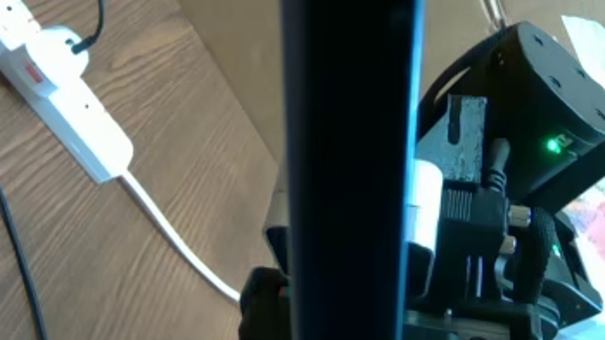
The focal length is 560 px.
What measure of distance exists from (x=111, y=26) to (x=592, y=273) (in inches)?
24.57

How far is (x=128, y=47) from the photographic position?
73.4 cm

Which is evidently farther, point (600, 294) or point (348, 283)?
point (600, 294)

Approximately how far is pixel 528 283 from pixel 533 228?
0.025 meters

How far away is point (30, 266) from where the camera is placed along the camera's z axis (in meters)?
0.485

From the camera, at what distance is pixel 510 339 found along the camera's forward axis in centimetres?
18.5

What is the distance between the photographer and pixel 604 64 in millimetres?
849

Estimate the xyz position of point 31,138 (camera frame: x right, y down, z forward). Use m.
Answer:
(-0.247, -0.028, 0.538)

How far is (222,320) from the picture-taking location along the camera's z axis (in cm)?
69.1

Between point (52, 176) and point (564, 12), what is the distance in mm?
726

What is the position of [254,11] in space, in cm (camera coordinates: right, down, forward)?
(-7.1, -24.2, 88.5)

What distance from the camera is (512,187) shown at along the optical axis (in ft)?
0.742

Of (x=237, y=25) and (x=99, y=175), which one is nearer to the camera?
(x=99, y=175)

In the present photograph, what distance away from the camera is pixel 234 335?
70.0cm

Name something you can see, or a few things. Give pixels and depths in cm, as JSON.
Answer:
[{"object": "phone", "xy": [348, 149], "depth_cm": 5.0}]

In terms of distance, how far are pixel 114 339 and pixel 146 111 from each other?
0.964 feet

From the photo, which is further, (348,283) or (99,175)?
(99,175)

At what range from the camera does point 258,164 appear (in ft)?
3.071
